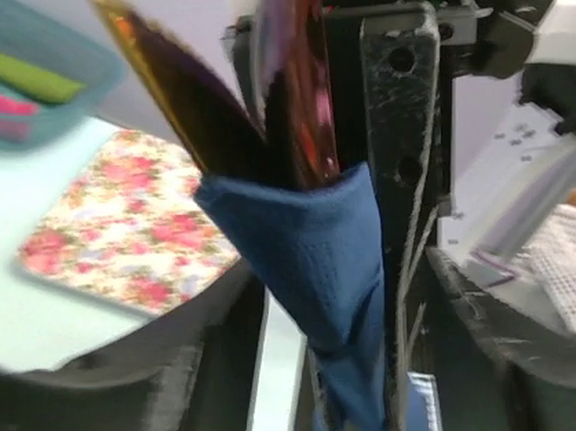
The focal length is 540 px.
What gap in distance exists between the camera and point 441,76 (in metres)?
0.187

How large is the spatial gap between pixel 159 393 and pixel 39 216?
2.011ft

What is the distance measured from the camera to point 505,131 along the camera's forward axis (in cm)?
49.8

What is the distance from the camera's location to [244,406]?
11.8 centimetres

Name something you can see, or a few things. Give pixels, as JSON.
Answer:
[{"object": "spoon", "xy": [292, 35]}, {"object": "knife", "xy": [160, 62]}]

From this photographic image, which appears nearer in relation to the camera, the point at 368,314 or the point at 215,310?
the point at 215,310

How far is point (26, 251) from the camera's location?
22.62 inches

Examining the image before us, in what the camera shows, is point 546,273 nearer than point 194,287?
No

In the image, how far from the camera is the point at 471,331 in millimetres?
87

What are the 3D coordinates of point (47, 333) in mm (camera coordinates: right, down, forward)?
(-218, 108, 522)

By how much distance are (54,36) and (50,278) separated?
415 mm

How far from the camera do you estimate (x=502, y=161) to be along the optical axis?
0.497 metres

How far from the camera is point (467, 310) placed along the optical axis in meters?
0.096

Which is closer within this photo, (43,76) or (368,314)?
(368,314)

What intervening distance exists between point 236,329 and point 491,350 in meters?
0.050

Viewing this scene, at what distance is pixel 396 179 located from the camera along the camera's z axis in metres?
0.164

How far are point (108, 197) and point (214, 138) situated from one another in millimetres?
641

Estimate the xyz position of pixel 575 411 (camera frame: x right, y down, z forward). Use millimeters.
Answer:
(26, 18, 46)
